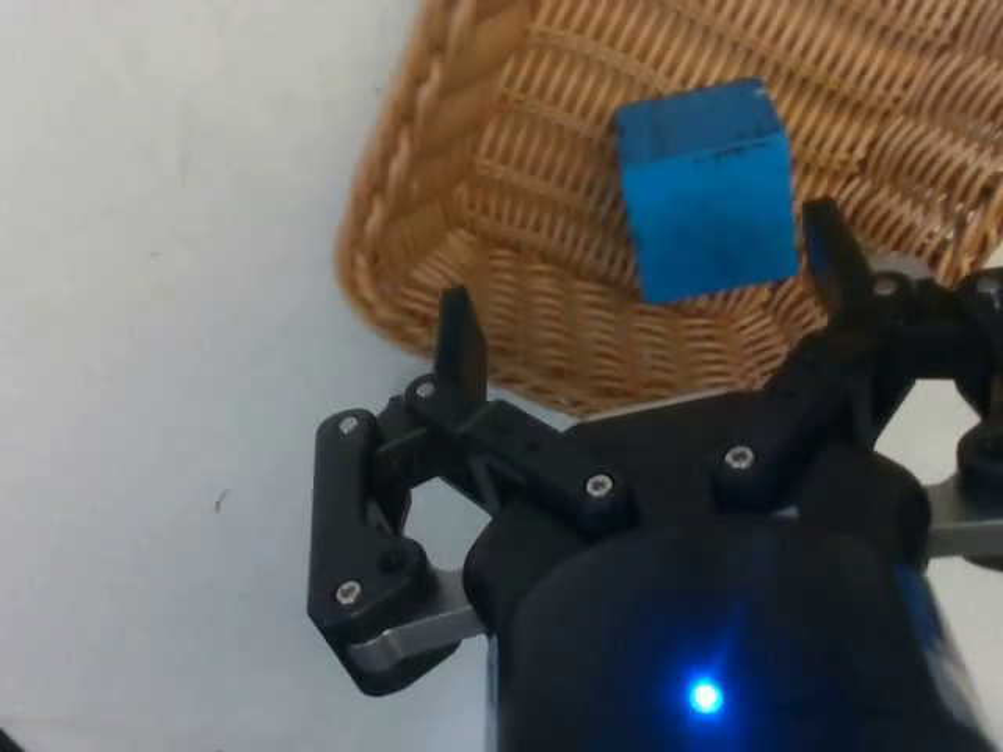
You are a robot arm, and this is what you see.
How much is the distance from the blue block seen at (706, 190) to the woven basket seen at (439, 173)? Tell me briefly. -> That's roughly 9.3cm.
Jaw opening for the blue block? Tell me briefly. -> About 4.9cm across.
